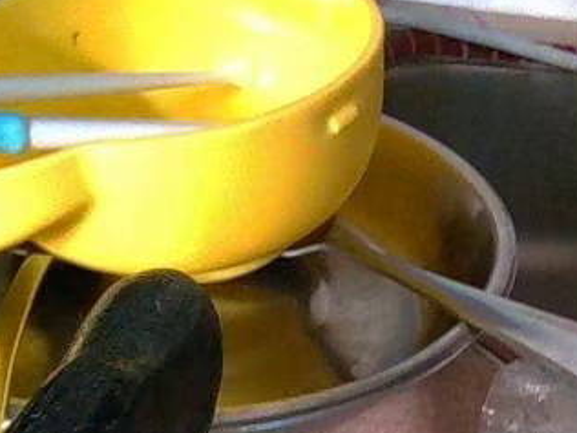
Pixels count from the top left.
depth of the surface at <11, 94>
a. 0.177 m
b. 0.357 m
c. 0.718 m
a
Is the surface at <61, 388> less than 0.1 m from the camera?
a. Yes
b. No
a
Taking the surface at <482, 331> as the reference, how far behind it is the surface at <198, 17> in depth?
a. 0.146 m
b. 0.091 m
b
